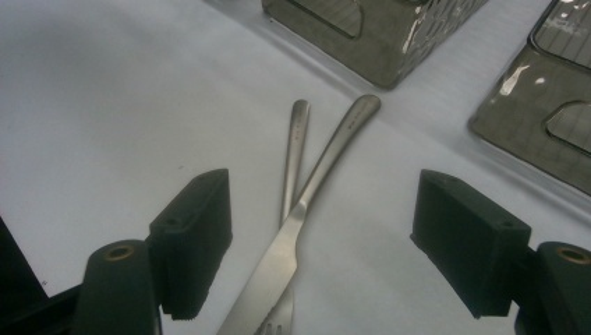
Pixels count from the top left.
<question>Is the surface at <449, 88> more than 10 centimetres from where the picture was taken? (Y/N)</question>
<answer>Y.</answer>
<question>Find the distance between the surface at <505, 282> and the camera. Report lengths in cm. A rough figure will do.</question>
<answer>I'd estimate 7 centimetres.</answer>
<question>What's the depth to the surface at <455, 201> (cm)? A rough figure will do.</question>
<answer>Roughly 8 centimetres.</answer>
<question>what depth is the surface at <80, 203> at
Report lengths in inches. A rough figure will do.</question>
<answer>It's about 8 inches away.</answer>
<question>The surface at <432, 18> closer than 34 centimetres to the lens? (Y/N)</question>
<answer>Y.</answer>
